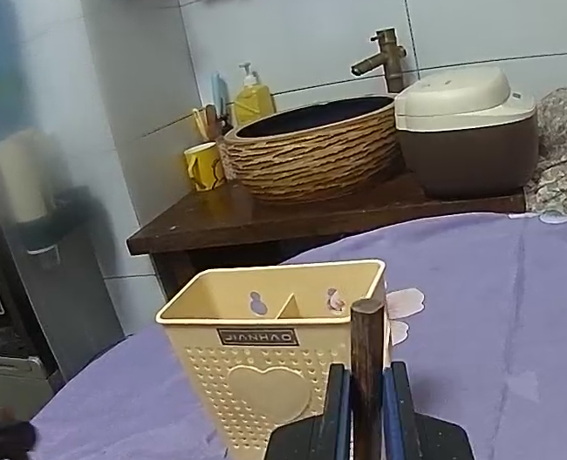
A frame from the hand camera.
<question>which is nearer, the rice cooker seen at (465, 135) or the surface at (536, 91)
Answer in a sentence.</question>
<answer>From the camera's viewpoint, the closer of the rice cooker seen at (465, 135) and the surface at (536, 91) is the rice cooker seen at (465, 135).</answer>
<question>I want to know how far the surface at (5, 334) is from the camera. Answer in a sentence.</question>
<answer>Measured from the camera, the surface at (5, 334) is 109.6 centimetres away.</answer>
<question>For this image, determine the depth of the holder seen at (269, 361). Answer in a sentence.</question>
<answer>The depth at the holder seen at (269, 361) is 31.7 centimetres.</answer>
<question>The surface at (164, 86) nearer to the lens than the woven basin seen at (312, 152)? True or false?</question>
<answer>false</answer>
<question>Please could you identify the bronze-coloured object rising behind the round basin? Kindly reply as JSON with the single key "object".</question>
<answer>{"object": "tap"}</answer>
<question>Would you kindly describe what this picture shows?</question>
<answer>A gripper holds a dark brown stick near a cream plastic container on a purple cloth, with a round basin, a tap and a white and brown appliance on a wooden counter behind.</answer>
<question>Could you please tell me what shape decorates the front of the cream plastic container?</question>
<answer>A heart</answer>
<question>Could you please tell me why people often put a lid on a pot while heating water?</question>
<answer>A lid keeps the heat in, so the water boils faster.</answer>
